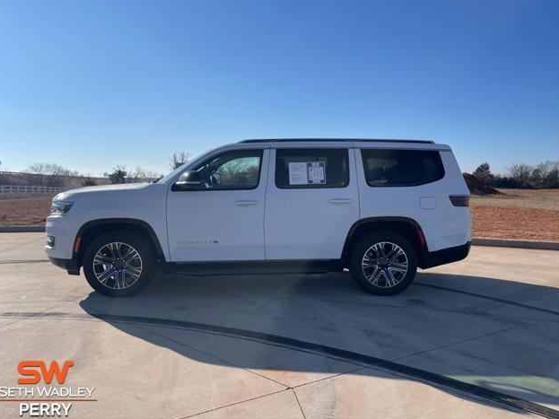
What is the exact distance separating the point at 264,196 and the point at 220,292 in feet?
5.07

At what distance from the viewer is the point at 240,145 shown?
512cm

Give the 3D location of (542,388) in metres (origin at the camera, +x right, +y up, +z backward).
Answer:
(2.03, -1.38, -2.99)

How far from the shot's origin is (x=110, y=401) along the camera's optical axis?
281 cm

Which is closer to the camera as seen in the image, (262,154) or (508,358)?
(508,358)

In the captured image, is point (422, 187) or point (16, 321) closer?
point (16, 321)

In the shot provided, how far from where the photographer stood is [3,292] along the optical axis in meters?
5.39

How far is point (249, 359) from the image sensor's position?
3413 millimetres

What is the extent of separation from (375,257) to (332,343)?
1.71m

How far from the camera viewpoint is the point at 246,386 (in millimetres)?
2995

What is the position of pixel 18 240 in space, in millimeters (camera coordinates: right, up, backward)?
(-6607, -794, -9716)

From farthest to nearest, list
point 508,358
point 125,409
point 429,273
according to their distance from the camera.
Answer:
point 429,273
point 508,358
point 125,409

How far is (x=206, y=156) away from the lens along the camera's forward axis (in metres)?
5.08

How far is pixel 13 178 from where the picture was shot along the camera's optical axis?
78519 mm

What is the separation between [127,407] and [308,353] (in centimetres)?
155

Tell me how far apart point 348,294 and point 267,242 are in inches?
54.0

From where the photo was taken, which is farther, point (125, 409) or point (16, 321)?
point (16, 321)

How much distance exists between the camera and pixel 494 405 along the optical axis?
9.04 feet

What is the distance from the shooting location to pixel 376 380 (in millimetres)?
3079

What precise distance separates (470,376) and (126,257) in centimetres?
406

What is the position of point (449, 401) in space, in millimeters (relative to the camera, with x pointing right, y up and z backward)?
(1226, -1387, -2801)

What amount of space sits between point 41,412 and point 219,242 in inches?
102

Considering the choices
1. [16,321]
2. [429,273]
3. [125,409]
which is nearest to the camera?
[125,409]
